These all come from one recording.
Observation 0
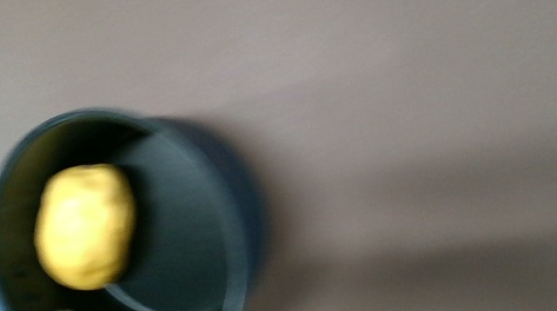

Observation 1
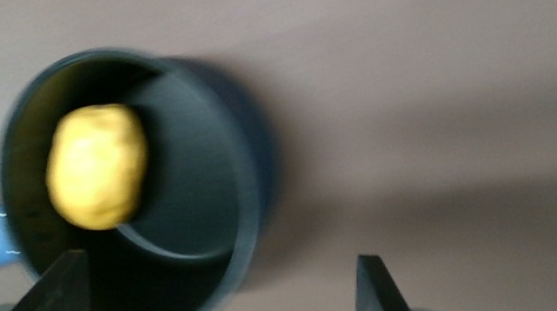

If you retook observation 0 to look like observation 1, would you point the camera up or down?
Down.
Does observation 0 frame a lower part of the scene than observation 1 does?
No.
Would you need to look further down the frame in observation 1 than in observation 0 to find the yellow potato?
No.
